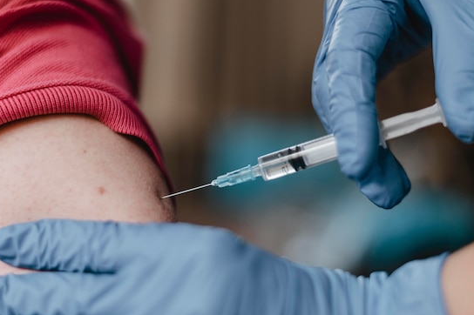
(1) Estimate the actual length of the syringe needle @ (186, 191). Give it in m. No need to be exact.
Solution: 0.02
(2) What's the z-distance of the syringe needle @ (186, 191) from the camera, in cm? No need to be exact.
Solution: 34
